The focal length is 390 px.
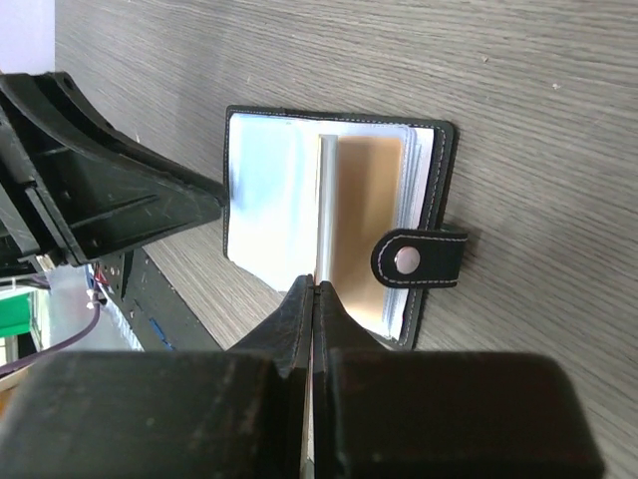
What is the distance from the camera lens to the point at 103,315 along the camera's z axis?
0.504 m

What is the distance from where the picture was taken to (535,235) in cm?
13.8

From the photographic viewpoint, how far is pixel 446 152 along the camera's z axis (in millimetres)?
154

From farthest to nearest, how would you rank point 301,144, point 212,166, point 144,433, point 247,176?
point 212,166 → point 247,176 → point 301,144 → point 144,433

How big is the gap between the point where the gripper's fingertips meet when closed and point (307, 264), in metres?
0.062

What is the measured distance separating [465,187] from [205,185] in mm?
158

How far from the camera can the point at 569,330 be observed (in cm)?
13.3

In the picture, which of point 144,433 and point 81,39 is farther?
point 81,39

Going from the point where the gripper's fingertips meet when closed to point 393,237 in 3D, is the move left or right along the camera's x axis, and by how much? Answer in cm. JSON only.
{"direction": "right", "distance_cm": 2.7}

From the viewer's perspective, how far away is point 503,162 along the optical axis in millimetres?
143

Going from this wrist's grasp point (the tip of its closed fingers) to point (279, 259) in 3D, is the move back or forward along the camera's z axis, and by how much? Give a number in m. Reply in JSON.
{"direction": "forward", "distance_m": 0.078}

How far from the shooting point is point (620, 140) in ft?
0.387

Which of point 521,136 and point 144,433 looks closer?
point 144,433

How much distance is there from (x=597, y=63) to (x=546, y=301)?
0.079 meters

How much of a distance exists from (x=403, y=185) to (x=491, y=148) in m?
0.037

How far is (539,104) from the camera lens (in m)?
0.132

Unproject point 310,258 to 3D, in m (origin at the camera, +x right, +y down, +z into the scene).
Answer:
(-0.005, 0.010, 0.208)

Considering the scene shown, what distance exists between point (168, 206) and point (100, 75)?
309 mm

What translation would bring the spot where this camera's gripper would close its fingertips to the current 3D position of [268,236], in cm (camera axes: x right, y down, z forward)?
(-2.8, -2.0, 8.4)

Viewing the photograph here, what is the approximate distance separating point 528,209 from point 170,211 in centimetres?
18.2

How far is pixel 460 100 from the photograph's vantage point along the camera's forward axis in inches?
5.97

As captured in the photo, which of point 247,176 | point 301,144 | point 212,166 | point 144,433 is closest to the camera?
point 144,433

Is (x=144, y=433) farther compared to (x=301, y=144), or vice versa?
(x=301, y=144)

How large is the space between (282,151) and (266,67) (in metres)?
0.057

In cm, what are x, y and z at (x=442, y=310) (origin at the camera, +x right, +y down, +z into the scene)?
(5.2, 3.1, 16.7)

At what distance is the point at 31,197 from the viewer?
19.7 cm

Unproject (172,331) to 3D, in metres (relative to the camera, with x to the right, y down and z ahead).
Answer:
(-0.138, 0.086, 0.363)
